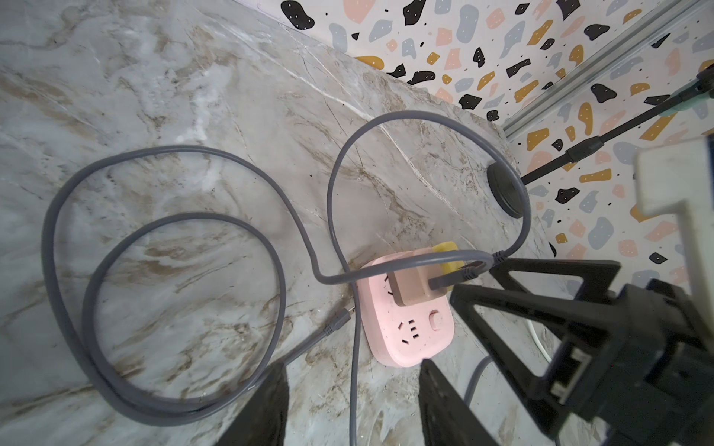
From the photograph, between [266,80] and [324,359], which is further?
[266,80]

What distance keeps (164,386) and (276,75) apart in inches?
12.09

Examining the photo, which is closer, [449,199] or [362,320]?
[362,320]

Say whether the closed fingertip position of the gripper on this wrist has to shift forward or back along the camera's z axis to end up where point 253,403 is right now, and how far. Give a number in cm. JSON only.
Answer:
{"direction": "back", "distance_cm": 2.2}

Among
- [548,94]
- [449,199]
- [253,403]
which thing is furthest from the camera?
[548,94]

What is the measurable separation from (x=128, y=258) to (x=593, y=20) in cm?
72.9

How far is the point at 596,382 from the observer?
11.0 cm

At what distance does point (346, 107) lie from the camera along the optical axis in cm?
34.9

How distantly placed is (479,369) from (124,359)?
340mm

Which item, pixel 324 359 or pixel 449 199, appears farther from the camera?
pixel 449 199

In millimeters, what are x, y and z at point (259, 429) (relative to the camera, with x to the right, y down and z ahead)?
(-24, 48, 65)

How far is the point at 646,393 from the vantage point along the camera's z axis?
106 mm

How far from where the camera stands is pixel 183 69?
0.244 m

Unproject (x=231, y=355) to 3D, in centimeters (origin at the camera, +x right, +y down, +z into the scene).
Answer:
(-8.8, 8.5, 18.3)

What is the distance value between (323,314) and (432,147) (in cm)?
33.0

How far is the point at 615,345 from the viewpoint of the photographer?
4.08 inches

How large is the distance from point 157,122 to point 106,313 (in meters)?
0.147

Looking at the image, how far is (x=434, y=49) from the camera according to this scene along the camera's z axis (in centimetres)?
44.6

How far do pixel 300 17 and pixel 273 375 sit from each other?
447 millimetres

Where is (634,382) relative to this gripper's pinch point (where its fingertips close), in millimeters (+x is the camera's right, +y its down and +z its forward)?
(119, 9, 10)

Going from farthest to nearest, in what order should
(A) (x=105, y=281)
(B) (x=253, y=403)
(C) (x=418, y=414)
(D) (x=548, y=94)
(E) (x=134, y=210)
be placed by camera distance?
(D) (x=548, y=94), (C) (x=418, y=414), (E) (x=134, y=210), (A) (x=105, y=281), (B) (x=253, y=403)

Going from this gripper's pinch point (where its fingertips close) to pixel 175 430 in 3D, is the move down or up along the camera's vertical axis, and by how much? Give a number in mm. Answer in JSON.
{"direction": "down", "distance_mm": 65}

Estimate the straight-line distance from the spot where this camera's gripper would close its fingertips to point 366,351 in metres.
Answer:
0.152

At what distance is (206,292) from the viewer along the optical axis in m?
0.189

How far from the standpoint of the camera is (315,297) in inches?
9.07

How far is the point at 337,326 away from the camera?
8.64 inches

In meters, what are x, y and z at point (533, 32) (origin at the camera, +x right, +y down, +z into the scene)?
(0.318, -0.330, 0.442)
